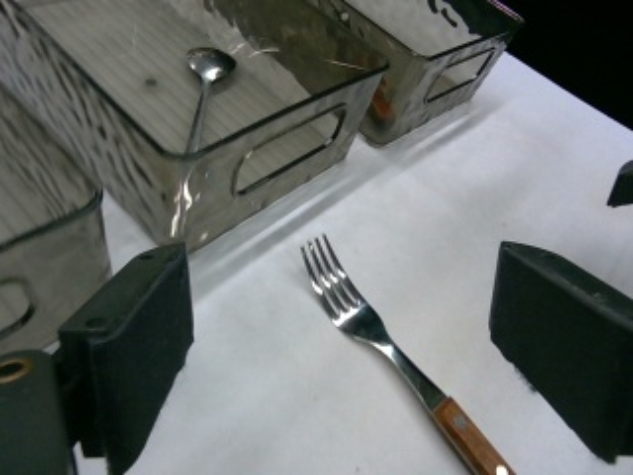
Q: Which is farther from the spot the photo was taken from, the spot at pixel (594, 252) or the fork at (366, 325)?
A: spot at pixel (594, 252)
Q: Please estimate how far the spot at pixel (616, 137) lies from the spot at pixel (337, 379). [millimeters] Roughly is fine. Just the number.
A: 407
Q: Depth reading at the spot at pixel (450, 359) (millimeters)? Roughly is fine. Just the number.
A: 236
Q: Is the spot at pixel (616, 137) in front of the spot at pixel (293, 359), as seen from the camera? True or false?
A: false
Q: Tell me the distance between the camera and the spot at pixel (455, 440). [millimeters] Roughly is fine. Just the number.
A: 199
